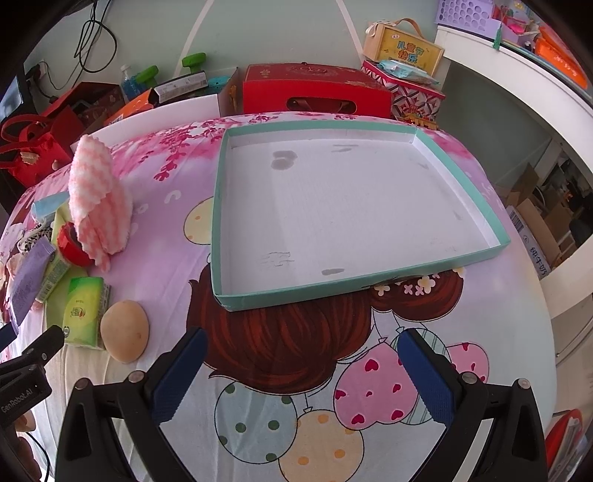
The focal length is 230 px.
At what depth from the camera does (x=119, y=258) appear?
0.588ft

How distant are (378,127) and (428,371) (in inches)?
13.13

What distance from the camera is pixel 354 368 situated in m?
0.145

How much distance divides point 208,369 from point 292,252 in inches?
4.51

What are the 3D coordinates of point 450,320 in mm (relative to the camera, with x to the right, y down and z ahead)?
(130, 51, 162)

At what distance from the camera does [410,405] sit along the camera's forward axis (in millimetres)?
127

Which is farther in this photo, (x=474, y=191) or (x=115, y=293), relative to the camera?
(x=474, y=191)

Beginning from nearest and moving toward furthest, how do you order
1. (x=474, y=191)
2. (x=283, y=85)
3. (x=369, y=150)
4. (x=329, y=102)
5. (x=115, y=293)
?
1. (x=115, y=293)
2. (x=474, y=191)
3. (x=369, y=150)
4. (x=283, y=85)
5. (x=329, y=102)

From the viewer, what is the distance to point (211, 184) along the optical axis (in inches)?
9.42

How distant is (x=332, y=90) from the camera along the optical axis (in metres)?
0.384

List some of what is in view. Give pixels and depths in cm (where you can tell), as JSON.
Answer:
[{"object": "sponge", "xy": [124, 336], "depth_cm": 13.0}, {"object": "white shelf", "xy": [519, 85]}, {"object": "teal-rimmed white tray", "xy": [463, 178], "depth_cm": 23.2}]

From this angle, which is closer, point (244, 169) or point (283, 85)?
point (244, 169)

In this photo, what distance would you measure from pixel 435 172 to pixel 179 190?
342 millimetres

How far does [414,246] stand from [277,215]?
135 millimetres

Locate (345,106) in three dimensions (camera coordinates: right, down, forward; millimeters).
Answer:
(99, -344, 414)

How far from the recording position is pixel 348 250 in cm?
19.5

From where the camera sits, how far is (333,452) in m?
0.113

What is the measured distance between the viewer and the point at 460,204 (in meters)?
0.238
